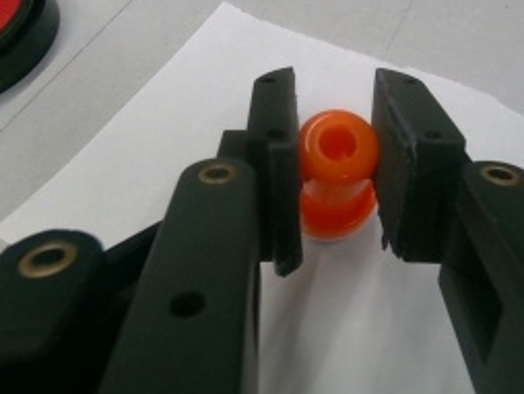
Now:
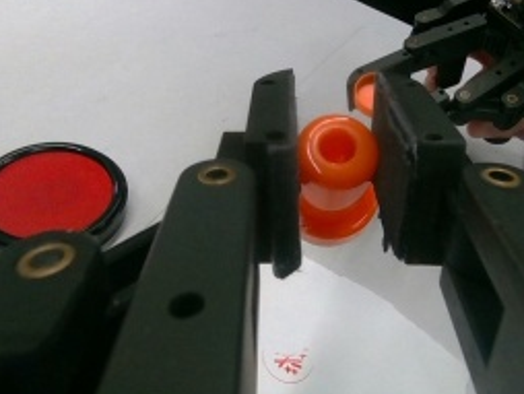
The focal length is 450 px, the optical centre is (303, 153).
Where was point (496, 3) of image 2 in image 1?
out of view
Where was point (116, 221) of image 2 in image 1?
[31, 34]
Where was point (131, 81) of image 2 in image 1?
out of view
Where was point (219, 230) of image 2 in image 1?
on the gripper
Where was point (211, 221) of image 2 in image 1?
on the gripper
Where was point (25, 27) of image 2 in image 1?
out of view
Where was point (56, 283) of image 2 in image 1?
on the gripper
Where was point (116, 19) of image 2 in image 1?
out of view
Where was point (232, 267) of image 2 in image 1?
on the gripper
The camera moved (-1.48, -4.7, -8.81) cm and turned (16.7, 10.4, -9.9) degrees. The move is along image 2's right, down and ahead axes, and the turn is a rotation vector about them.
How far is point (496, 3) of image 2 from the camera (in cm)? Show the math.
Match in image 1: out of view, so can't triangulate
Estimated depth: about 24.5 cm
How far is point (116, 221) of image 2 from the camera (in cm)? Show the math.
Match in image 1: (31, 34)
Lens distortion: small
Corrected for the turn = (31, 34) rotated by (-16.7, -10.4, 9.9) degrees = (-60, 105)
Shift in x = -60 - 116 = -176 px
Pixels from centre = -60 - 303 = -363 px
Depth = (focal length * move right - pixels from centre * move ahead) / shift = (450 * (-1.48) - (-363) * (-8.81)) / (-176) = (-666 - 3198.03) / (-176) = -3864.03 / (-176) = 22.0 cm
